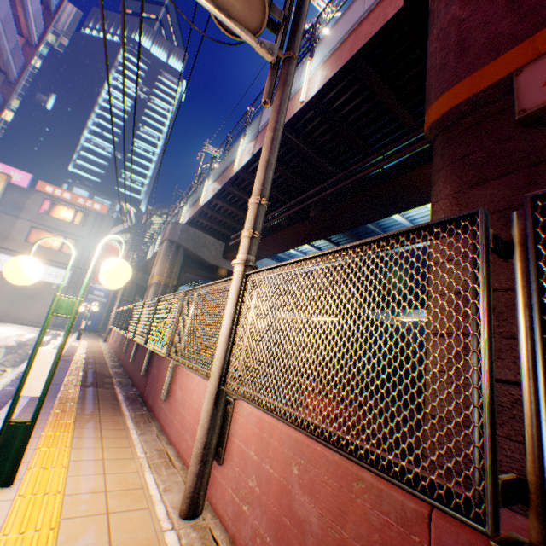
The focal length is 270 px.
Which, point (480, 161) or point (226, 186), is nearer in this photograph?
point (480, 161)

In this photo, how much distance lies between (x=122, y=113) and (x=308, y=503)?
72.7 m

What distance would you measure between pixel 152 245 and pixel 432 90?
117 ft

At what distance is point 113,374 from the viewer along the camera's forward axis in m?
8.02

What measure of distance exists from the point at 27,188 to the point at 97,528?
32.5m

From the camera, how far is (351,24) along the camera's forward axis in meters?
7.82

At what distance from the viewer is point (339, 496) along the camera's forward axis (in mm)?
1531

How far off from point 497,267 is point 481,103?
2006mm

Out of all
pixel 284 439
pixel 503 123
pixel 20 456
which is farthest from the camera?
pixel 503 123

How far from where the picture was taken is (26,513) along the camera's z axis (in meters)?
2.09

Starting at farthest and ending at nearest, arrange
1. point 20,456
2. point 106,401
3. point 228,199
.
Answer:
point 228,199, point 106,401, point 20,456

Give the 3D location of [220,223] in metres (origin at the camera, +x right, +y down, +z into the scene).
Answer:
(-3.80, -3.61, 19.75)

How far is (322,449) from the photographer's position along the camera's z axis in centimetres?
173

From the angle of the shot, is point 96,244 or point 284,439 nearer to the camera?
point 284,439

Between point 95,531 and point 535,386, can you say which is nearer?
point 535,386

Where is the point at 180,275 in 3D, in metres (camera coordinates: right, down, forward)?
(-7.16, 0.23, 21.11)

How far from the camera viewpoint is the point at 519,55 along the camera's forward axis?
9.48 ft

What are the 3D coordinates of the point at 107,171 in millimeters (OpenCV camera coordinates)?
(-32841, -20008, 54031)

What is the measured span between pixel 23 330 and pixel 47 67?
59.0 m

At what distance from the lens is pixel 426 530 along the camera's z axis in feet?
3.82

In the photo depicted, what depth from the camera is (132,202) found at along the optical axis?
55.9 meters

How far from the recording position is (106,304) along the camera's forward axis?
29.2 metres

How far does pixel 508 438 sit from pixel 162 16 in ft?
335
